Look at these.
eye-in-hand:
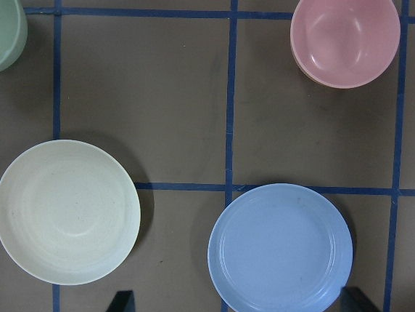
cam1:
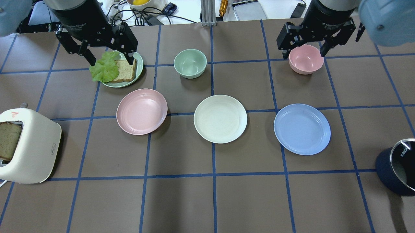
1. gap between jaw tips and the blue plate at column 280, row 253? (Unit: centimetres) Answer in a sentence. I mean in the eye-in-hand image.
I estimate 35 centimetres.
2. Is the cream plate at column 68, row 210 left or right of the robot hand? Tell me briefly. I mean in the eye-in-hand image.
My answer: left.
